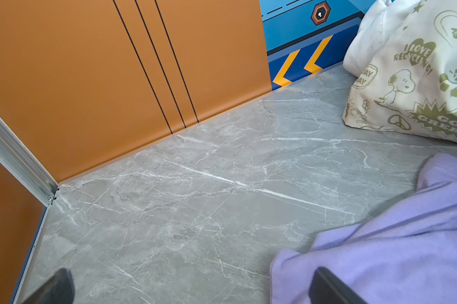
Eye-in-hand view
The lateral shift required before the jaws line up with the lavender cloth at pixel (448, 262) is 10.3 inches to the right.
